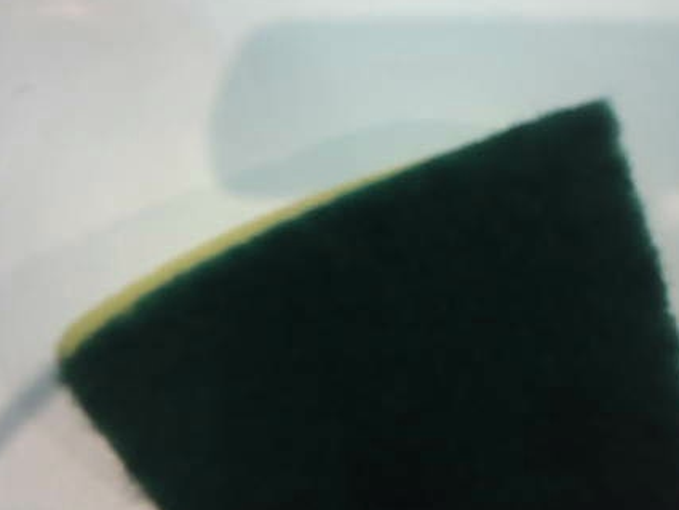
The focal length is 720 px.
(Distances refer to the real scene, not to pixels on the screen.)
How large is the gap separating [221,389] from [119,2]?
6.6cm

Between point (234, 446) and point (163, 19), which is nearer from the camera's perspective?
point (234, 446)

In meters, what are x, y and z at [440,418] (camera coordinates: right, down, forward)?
(0.012, 0.019, 0.086)

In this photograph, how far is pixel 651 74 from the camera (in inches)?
4.54

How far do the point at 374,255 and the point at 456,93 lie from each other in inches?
1.67

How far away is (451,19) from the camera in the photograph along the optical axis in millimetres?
116

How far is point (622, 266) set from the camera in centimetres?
8.5

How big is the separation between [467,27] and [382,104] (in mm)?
19

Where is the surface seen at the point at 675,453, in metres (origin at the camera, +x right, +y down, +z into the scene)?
(0.040, 0.024, 0.085)

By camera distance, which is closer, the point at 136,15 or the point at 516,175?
the point at 516,175

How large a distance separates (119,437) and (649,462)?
0.062 metres

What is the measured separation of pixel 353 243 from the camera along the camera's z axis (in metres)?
0.085

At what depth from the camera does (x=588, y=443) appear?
84 mm

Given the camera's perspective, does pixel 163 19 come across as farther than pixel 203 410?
Yes

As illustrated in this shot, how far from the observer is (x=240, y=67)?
4.54 inches

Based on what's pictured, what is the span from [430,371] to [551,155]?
0.030 m

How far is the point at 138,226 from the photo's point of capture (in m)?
0.113

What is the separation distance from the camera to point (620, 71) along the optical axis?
4.54 inches

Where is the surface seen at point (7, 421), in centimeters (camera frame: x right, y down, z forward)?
(-4.8, 2.4, 11.1)

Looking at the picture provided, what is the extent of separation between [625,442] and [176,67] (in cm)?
8.4

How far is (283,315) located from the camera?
84 millimetres
